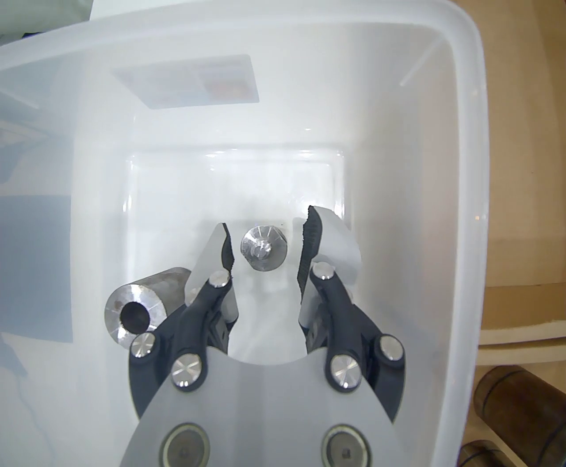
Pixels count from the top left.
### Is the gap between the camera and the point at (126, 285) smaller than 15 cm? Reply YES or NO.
YES

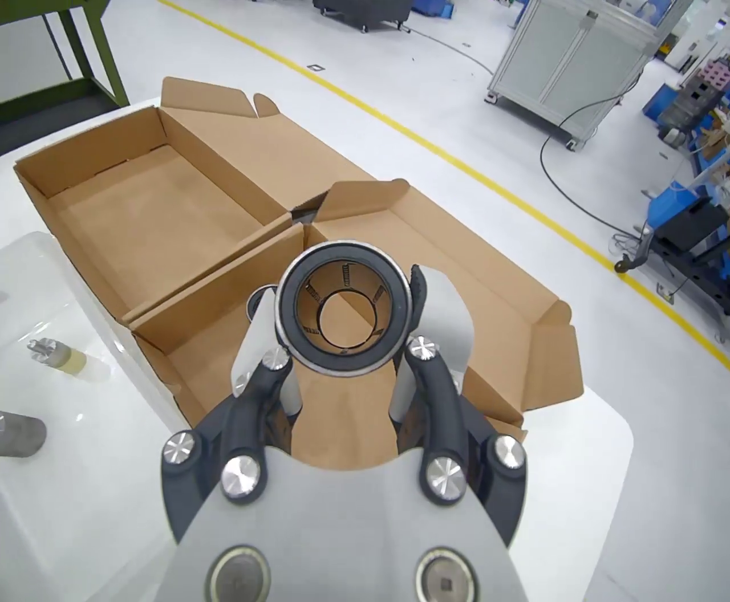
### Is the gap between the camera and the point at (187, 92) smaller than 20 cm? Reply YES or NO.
NO

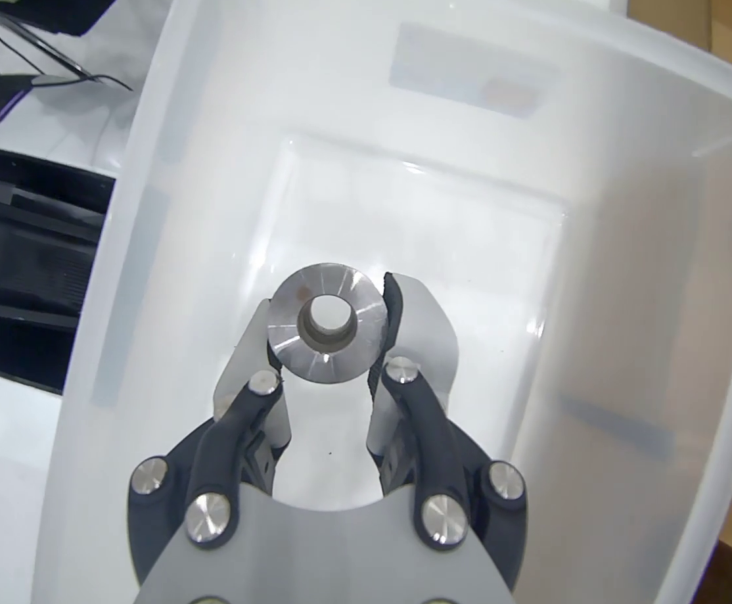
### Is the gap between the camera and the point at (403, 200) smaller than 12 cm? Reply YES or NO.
NO

